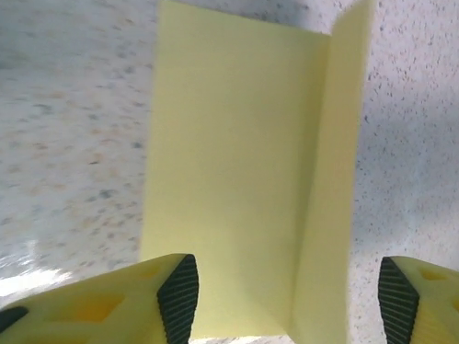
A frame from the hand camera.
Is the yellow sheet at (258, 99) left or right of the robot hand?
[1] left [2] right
1
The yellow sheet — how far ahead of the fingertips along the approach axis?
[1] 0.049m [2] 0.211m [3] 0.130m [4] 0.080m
3
